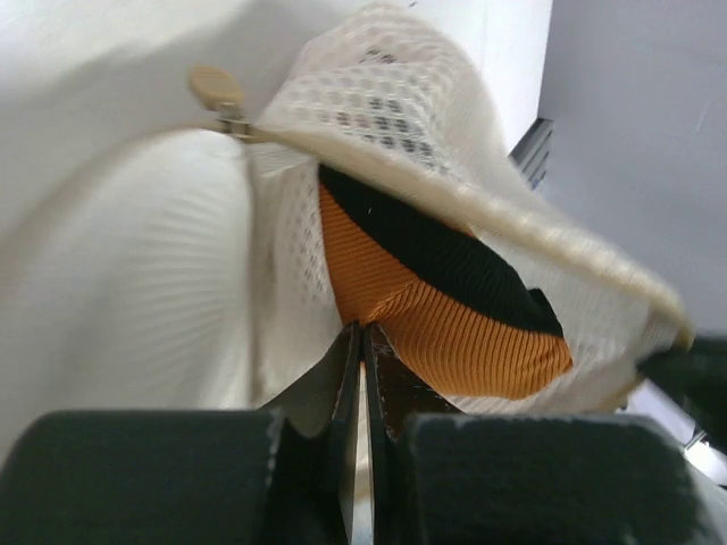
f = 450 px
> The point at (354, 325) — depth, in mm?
136
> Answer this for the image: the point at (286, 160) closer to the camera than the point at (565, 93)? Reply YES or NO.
YES
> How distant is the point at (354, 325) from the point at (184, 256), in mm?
65
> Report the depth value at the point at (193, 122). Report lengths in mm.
139
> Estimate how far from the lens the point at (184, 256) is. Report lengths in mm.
153
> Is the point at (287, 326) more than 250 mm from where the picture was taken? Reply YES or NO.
NO
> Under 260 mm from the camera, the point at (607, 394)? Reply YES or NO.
YES
